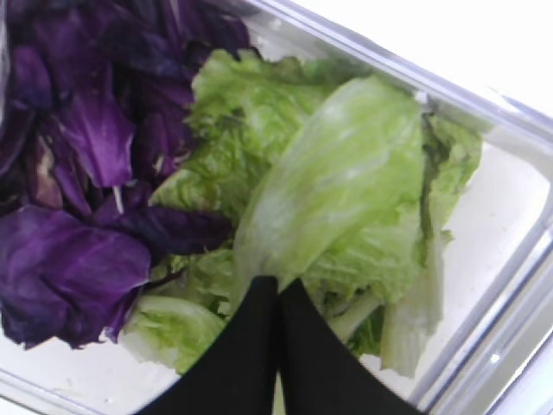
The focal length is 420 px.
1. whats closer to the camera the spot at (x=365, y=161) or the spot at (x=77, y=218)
the spot at (x=365, y=161)
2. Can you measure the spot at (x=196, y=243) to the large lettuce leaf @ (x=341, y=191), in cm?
5.4 centimeters
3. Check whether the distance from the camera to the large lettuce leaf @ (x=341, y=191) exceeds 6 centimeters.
yes
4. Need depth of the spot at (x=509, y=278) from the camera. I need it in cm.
16.0 centimeters
